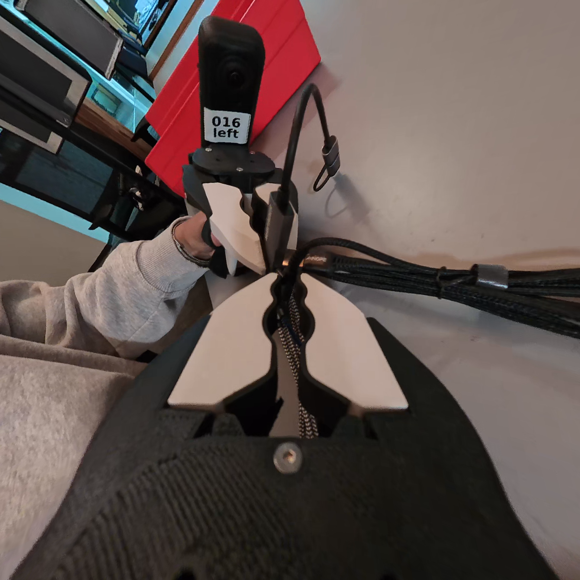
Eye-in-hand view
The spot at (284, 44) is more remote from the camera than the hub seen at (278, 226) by 6.8 in.
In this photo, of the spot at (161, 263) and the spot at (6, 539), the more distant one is the spot at (161, 263).
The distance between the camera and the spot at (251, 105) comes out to 8.0 in.
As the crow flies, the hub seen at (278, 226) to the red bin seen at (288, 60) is 12.8 in.
